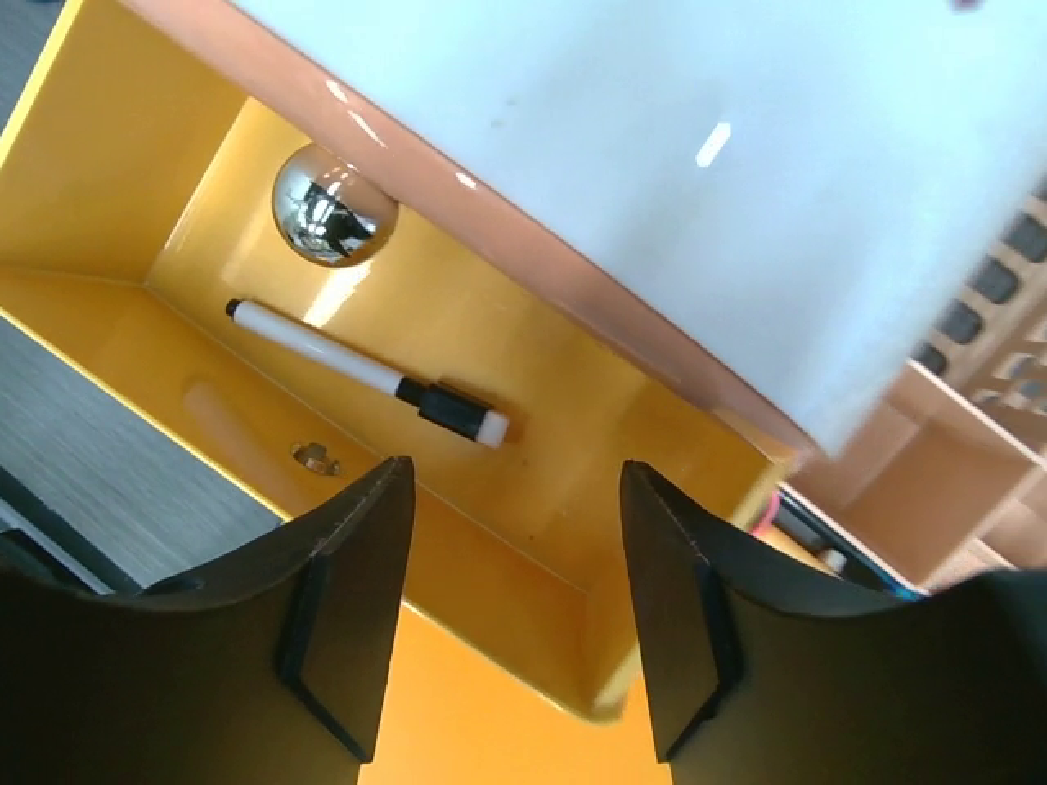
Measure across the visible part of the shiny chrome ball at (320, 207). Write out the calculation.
True span ≈ 4.1 cm
Edges: (277, 174), (377, 251)
Span in pixels = √((377 − 277)² + (251 − 174)²) = 126 px
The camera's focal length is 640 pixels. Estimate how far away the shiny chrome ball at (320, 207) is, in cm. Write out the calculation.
Depth = focal length × true span / span in pixels = 640 × 4.1 / 126 = 20.8 cm
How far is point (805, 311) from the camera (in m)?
0.086
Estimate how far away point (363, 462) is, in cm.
22.3
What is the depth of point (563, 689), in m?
0.166
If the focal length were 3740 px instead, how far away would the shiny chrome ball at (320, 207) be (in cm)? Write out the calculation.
Depth = focal length × true span / span in pixels = 3740 × 4.1 / 126 = 121.7 cm
